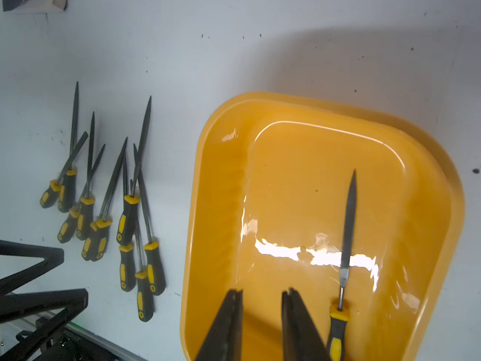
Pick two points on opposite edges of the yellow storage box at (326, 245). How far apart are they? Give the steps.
Real size: about 17.6 cm
Opposite edges: (188, 232), (450, 258)
Apparent size = sqrt((450 - 188)^2 + (258 - 232)^2) = 263 px
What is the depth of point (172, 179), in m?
0.28
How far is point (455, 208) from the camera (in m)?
0.13
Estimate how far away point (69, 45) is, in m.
0.31
